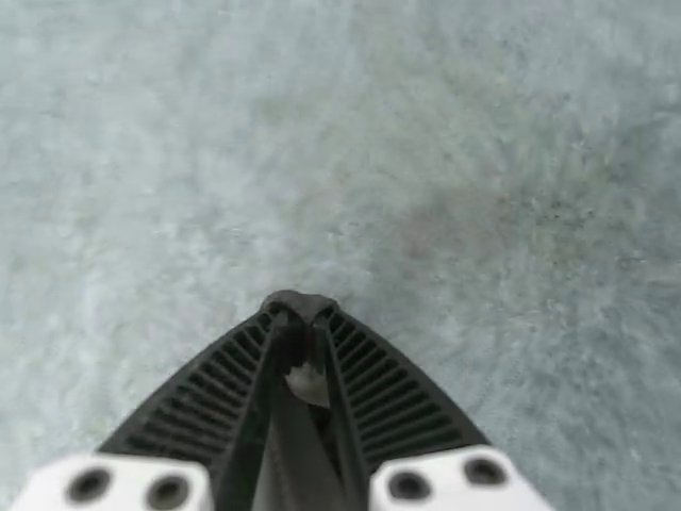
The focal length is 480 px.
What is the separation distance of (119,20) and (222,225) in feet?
0.318

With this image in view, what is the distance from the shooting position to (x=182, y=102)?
0.185m

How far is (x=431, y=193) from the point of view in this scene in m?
0.148

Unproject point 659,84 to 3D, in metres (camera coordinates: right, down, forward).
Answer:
(0.083, -0.042, 0.124)

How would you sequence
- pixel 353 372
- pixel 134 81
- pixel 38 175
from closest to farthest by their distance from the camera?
1. pixel 353 372
2. pixel 134 81
3. pixel 38 175

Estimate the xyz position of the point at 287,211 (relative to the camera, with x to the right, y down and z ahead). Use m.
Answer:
(-0.016, -0.013, 0.168)

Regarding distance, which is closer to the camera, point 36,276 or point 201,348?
point 201,348

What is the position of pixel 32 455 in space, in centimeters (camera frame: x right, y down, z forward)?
(-14.1, 9.7, 22.6)

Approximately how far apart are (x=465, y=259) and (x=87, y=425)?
176 mm

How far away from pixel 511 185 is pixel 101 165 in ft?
0.532

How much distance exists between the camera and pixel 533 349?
13.8 cm

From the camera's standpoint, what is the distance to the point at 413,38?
0.149 m

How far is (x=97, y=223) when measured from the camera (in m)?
0.205

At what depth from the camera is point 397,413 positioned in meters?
0.092

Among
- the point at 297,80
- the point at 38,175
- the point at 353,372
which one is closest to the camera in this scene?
the point at 353,372

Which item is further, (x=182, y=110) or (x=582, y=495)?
(x=182, y=110)

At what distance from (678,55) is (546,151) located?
3.8 centimetres

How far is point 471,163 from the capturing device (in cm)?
14.3

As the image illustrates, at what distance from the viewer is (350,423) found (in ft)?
0.293

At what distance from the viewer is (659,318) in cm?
12.6

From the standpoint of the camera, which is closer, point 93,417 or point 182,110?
point 182,110

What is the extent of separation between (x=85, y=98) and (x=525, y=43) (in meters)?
0.173

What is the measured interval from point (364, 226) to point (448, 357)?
4.8 cm
